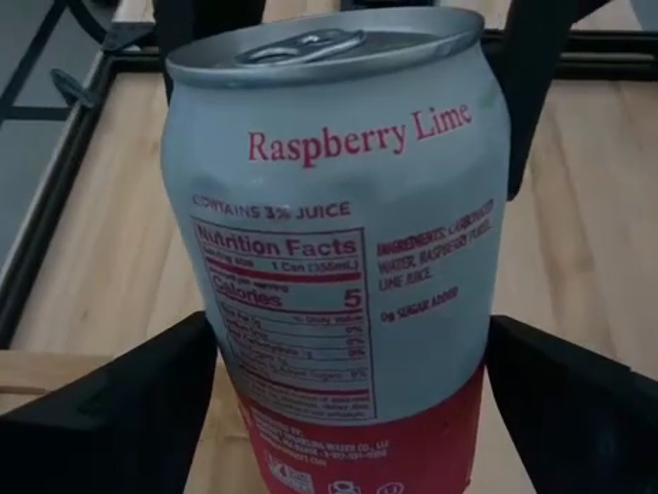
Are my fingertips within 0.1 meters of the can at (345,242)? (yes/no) Yes
